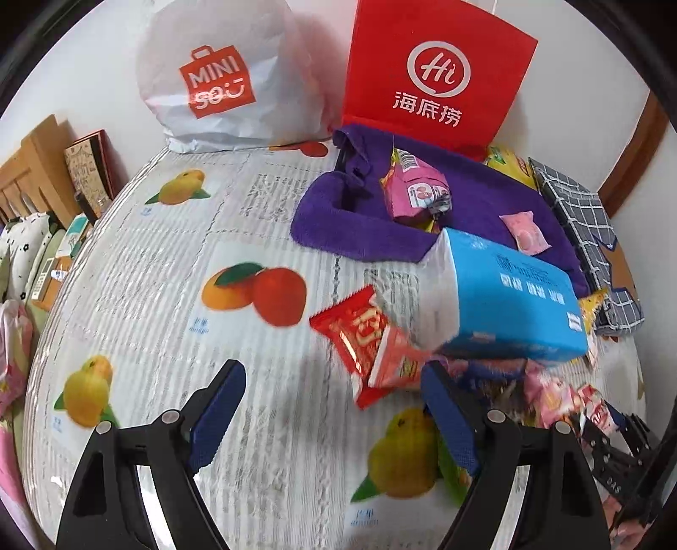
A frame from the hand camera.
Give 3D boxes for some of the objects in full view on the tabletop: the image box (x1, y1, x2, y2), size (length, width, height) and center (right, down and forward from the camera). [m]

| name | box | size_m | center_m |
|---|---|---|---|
| red snack packet | [310, 285, 391, 409] | [0.070, 0.049, 0.022] | [0.017, 0.047, 0.166] |

